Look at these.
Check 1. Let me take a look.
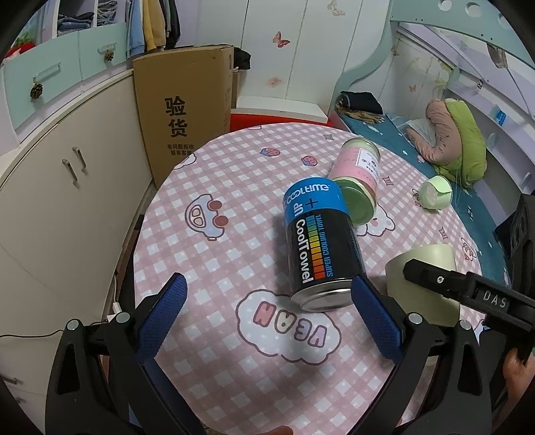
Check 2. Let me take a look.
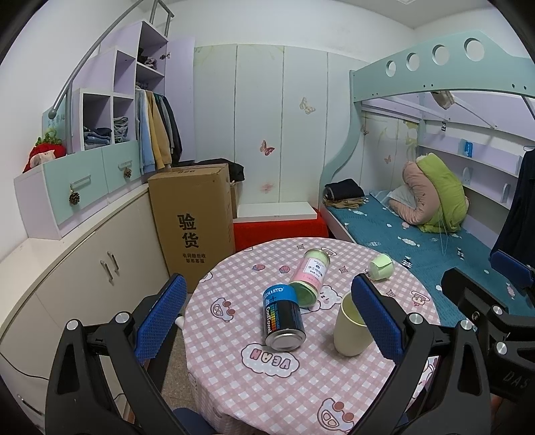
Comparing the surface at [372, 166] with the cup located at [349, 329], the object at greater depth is the surface at [372, 166].
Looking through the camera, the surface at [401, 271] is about 18 in away.
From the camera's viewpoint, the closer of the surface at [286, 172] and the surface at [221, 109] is the surface at [221, 109].
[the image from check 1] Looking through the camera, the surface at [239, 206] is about 10 in away.
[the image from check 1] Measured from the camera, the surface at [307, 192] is 7 in away.
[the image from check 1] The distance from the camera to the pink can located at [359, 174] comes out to 8 in.
